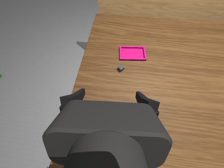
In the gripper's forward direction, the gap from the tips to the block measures 253 mm.
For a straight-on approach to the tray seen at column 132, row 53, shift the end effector 102 mm right and 40 mm up.
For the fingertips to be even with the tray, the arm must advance 336 mm.
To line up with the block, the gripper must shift right.
